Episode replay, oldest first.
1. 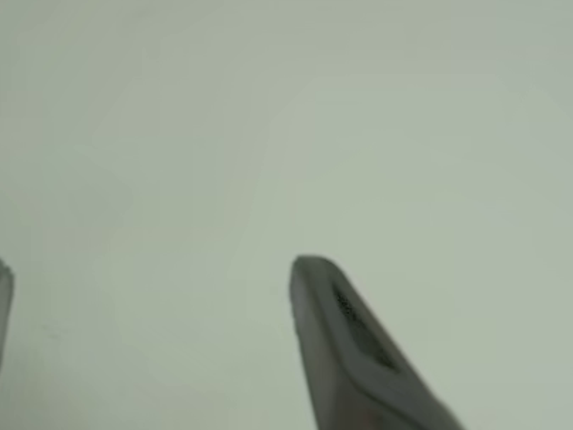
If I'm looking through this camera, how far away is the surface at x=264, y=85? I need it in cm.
66.6 cm
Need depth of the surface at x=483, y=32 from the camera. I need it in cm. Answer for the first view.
65.5 cm
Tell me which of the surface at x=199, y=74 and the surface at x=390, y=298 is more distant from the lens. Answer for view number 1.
the surface at x=390, y=298
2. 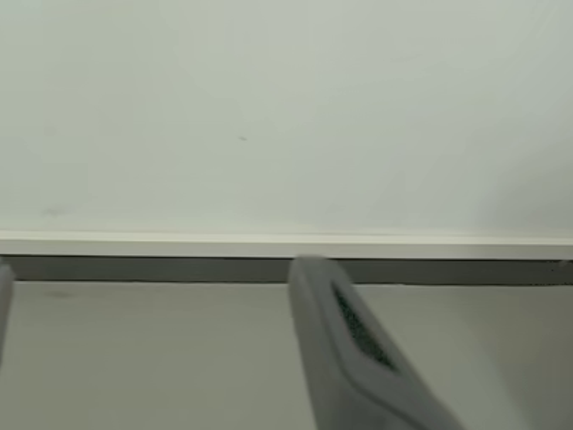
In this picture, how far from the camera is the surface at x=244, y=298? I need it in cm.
84.8 cm
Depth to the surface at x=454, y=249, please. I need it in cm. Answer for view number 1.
77.4 cm
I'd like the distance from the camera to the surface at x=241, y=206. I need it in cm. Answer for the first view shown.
73.4 cm
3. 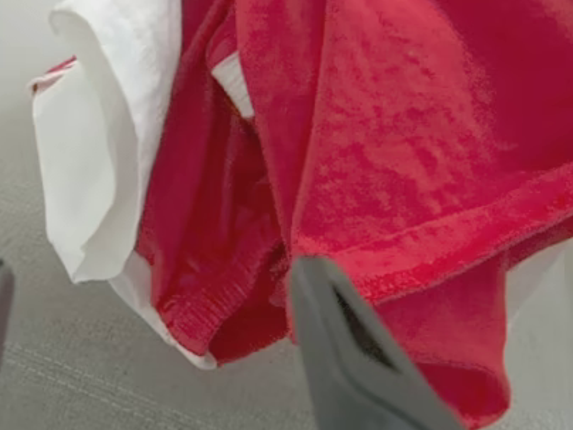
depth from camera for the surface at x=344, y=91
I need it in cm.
19.6 cm
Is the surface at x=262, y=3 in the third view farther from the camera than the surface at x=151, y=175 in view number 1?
no
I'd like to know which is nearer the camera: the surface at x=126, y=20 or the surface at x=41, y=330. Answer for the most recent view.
the surface at x=126, y=20
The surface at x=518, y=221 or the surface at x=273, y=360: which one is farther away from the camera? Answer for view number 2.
the surface at x=518, y=221
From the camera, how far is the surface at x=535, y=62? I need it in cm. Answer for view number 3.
21.7 cm
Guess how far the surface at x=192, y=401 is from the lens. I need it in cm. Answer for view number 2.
69.8 cm
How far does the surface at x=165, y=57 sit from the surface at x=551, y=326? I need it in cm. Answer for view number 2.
56.9 cm
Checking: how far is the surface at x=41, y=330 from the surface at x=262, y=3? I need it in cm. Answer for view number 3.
27.6 cm
